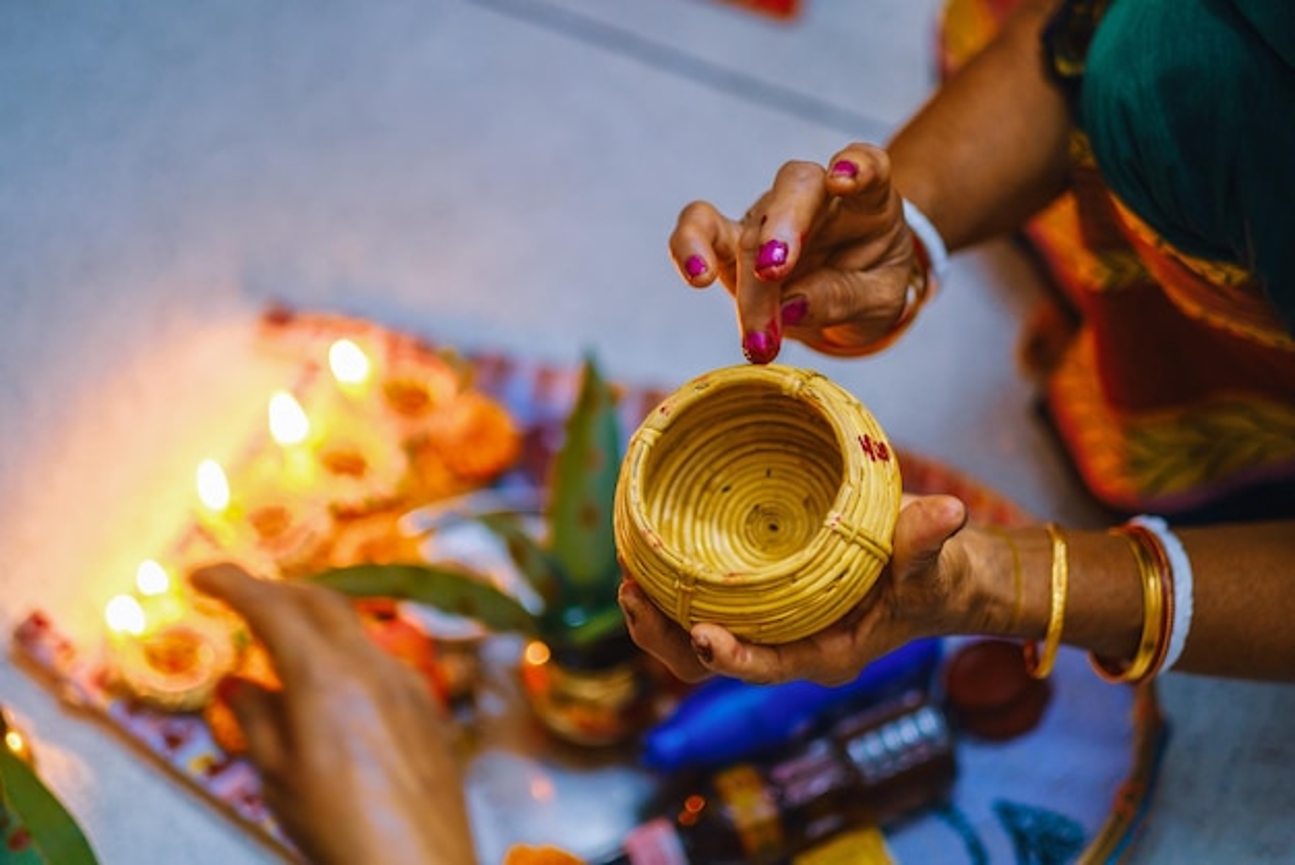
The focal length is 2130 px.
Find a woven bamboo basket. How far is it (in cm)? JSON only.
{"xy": [758, 501], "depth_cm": 92.8}
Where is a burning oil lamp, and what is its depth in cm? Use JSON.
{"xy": [166, 650], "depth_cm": 107.9}
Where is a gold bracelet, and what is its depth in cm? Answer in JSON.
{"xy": [1151, 611], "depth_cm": 94.9}
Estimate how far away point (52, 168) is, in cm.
126.3
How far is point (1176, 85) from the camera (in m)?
0.97
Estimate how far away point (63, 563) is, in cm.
111.9
